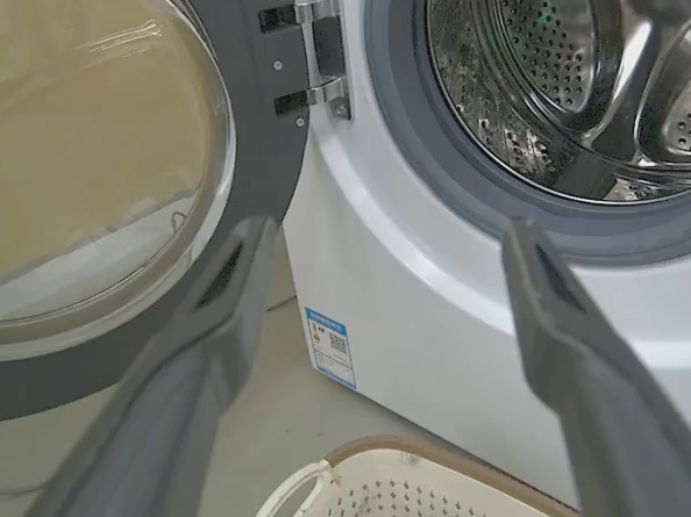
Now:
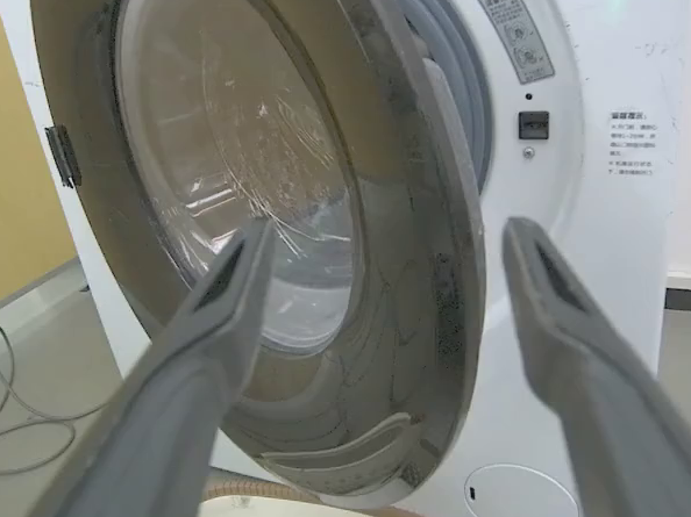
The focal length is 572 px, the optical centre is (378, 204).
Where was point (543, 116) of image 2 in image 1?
out of view
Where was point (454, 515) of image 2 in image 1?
out of view
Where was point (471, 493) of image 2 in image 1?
hidden
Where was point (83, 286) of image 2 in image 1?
hidden
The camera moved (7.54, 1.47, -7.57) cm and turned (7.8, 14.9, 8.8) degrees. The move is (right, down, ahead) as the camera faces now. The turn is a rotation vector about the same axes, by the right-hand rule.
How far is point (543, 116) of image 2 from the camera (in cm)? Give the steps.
Match in image 1: out of view, so can't triangulate
Depth ≈ 43.3 cm
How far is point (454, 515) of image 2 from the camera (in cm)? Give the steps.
Match in image 1: out of view, so can't triangulate
Depth ≈ 62.9 cm
